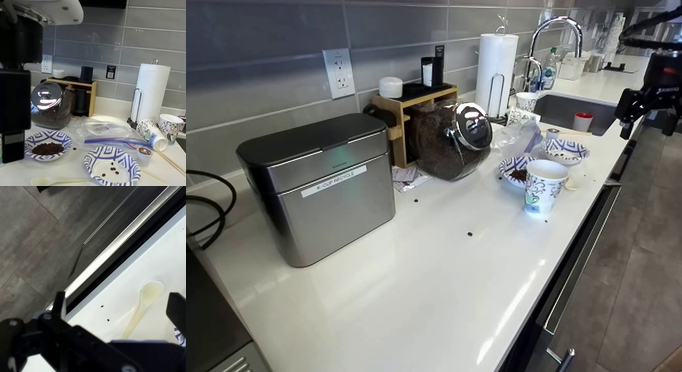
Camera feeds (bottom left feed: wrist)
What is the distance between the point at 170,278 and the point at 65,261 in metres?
0.957

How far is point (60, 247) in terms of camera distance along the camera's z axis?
120.2cm

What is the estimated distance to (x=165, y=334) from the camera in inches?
14.96

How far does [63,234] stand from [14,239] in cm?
31.6

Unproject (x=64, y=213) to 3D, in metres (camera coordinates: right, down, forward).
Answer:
(-0.172, -0.393, 1.127)

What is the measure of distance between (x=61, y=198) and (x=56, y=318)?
43.79 inches

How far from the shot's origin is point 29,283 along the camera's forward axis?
1297 mm

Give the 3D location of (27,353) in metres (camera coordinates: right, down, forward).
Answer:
(-0.039, 0.045, 0.111)

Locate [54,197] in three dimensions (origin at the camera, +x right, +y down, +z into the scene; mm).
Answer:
(-225, -477, 1095)

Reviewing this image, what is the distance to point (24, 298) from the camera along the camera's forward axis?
1338 mm

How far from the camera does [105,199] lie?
1099 mm

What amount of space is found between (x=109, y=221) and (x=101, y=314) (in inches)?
34.27

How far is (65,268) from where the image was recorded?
4.111ft

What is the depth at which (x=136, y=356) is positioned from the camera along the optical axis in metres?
0.087

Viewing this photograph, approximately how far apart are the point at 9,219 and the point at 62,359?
4.031 feet

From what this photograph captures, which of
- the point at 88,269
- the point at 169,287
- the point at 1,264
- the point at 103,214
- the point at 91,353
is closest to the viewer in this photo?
the point at 91,353

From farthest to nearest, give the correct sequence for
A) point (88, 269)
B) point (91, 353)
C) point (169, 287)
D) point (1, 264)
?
point (1, 264) > point (88, 269) > point (169, 287) > point (91, 353)

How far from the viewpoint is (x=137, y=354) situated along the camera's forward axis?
8.9 cm

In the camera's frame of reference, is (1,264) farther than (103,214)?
Yes

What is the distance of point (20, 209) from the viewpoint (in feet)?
3.672

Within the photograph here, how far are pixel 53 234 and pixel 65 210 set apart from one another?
0.161 m

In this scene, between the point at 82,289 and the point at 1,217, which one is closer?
the point at 82,289

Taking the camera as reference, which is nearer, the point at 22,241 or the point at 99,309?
the point at 99,309
